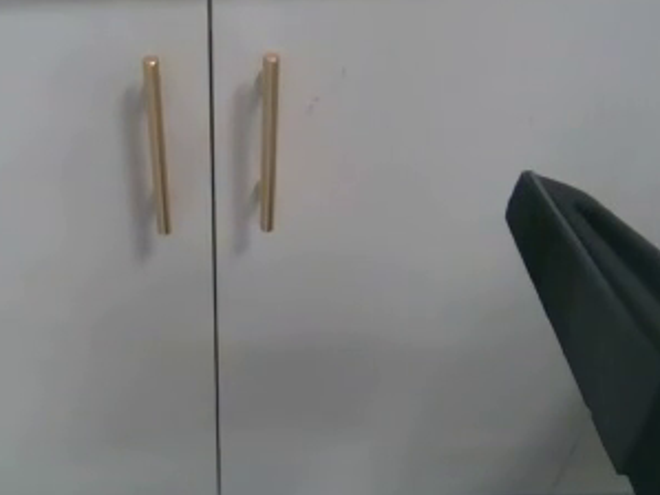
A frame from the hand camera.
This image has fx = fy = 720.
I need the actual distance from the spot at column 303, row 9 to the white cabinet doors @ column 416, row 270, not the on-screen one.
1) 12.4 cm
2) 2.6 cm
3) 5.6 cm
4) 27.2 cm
4)
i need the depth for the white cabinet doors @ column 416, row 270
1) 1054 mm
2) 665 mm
2)
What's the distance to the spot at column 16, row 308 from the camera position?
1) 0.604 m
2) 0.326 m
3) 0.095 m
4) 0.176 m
1)
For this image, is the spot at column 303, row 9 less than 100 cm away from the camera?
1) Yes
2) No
1)
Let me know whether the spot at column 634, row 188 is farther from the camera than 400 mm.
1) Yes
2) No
1)
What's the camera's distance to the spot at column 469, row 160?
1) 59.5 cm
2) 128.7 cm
1)
